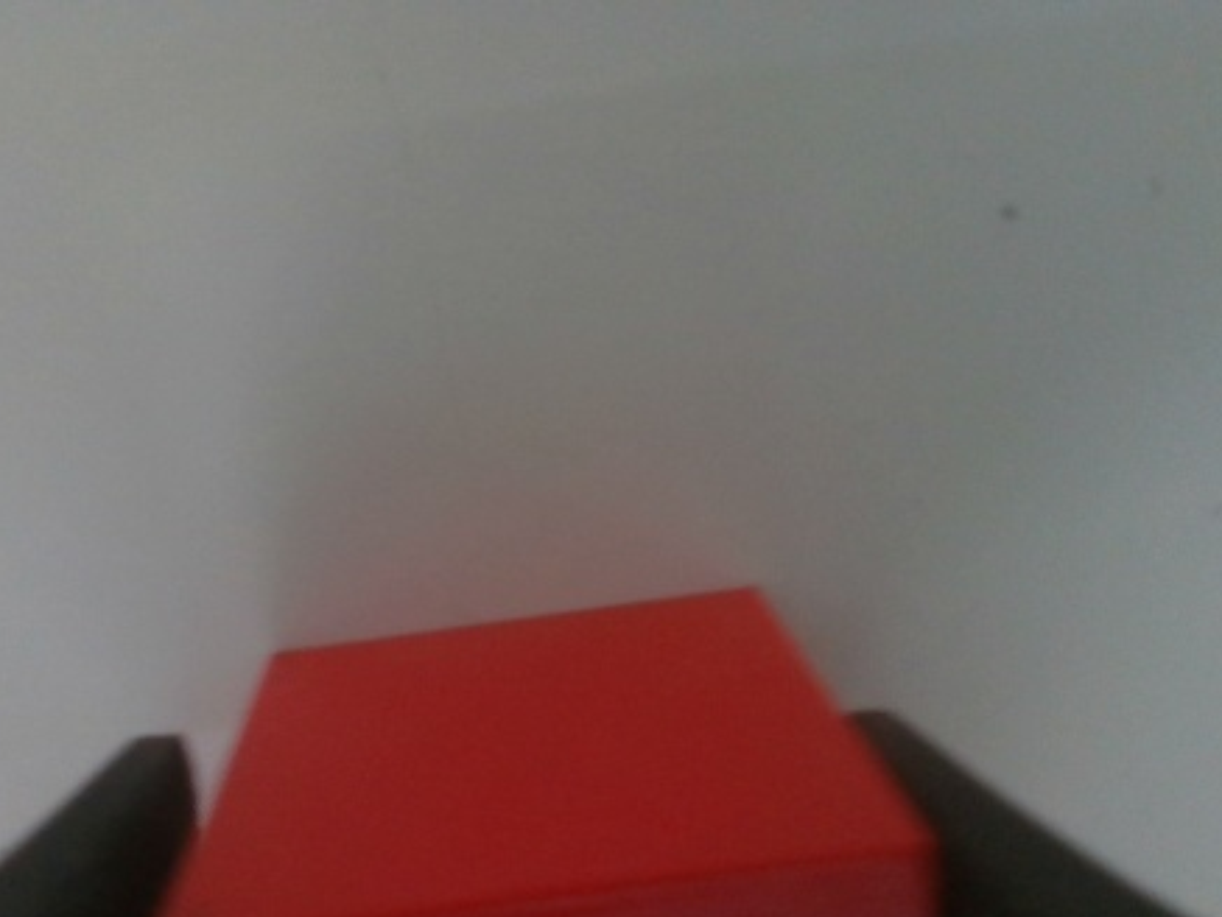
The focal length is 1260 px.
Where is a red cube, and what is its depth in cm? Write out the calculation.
Position in the image: (566, 809)
Opposite edges: (222, 798), (901, 798)
Size in pixels = 901 − 222 = 679 px
Physical size ≈ 5.4 cm
Depth = focal length × physical size / size in pixels = 1260 × 5.4 / 679 = 10.0 cm
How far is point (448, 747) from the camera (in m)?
0.110
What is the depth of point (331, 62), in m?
0.123
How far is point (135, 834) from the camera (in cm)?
10.0
